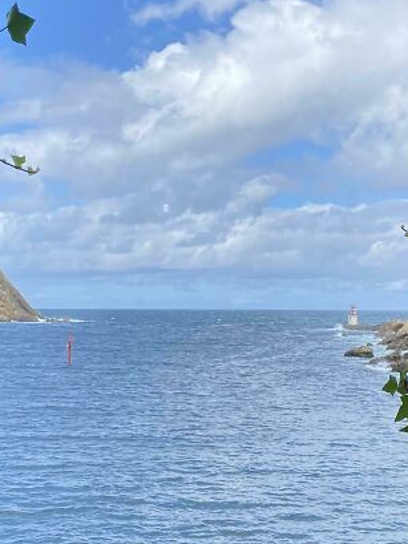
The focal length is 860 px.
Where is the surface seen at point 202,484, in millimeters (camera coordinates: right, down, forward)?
(-21, 3555, 14295)

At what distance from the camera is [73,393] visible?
107 ft

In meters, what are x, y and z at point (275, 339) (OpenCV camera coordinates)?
(4.69, 4.44, 56.00)

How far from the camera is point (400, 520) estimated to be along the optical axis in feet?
31.5

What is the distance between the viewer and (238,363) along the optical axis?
41428 mm

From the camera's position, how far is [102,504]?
1272cm

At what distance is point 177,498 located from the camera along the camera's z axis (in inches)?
525

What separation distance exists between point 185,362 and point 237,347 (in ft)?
27.1

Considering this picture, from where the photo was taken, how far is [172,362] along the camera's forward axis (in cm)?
4308

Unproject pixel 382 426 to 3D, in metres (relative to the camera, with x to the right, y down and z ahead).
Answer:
(4.03, 3.49, 19.34)

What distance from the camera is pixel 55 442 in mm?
20397

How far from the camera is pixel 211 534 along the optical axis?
1028 cm

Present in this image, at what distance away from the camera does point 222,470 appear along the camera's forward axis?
1514 cm
